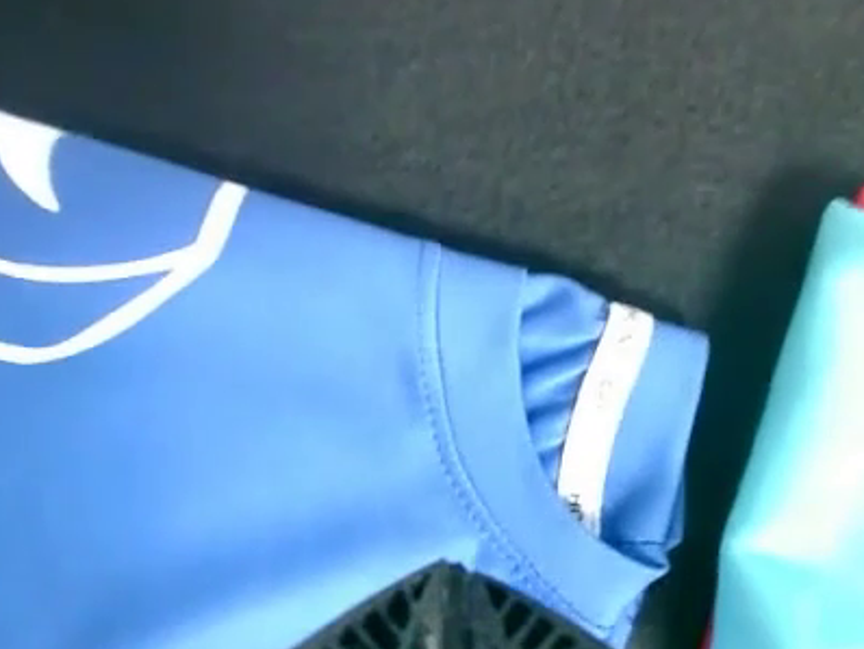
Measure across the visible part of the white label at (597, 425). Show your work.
True size ~ 5.1 cm
Opposite edges: (574, 514), (630, 306)
Size in pixels = sqrt((630 - 574)**2 + (514 - 306)**2) = 215 px
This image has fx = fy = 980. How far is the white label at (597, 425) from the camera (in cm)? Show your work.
Distance = focal length * true size / size in pixels = 980 * 5.1 / 215 = 23.2 cm
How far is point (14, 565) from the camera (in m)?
0.23
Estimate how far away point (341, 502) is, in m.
0.24
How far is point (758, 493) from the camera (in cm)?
21.6
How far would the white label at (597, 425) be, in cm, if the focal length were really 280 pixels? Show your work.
Distance = focal length * true size / size in pixels = 280 * 5.1 / 215 = 6.6 cm
